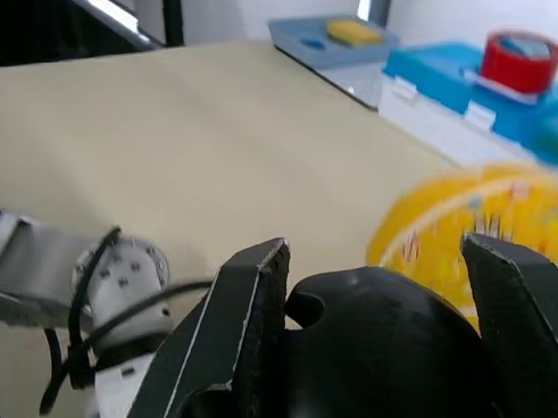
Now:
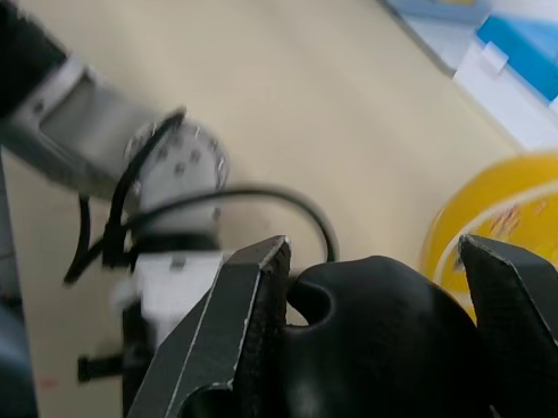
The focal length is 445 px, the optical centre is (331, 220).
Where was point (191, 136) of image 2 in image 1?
[129, 250]
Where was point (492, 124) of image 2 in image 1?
[422, 146]
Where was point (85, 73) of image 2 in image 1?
[20, 219]
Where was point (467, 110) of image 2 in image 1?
[396, 140]
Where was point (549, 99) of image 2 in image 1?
[461, 113]
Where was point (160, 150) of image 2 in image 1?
[102, 270]
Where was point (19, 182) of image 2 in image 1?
out of view
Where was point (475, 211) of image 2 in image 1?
[388, 247]
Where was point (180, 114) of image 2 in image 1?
[111, 233]
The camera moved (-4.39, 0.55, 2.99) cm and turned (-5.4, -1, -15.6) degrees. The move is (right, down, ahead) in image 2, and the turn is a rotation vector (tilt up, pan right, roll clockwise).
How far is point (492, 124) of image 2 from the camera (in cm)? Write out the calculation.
Match in image 1: (422, 146)
Lens distortion: small
With the camera's turn undone = (422, 146) rotated by (5.4, 1, 15.6) degrees = (454, 131)
Parallax in x = 454 - 492 = -38 px
Pixels from centre = 454 - 331 = 123 px
Depth = (focal length * move right - pixels from centre * move ahead) / parallax = (445 * (-4.39) - 123 * 2.99) / (-38) = (-1953.55 - 367.77) / (-38) = -2321.32 / (-38) = 61.1 cm
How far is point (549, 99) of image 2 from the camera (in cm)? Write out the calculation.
Match in image 1: (461, 113)
Lens distortion: small
With the camera's turn undone = (461, 113) rotated by (5.4, 1, 15.6) degrees = (503, 109)
Parallax in x = 503 - 549 = -46 px
Pixels from centre = 503 - 331 = 172 px
Depth = (focal length * move right - pixels from centre * move ahead) / parallax = (445 * (-4.39) - 172 * 2.99) / (-46) = (-1953.55 - 514.28) / (-46) = -2467.83 / (-46) = 53.6 cm
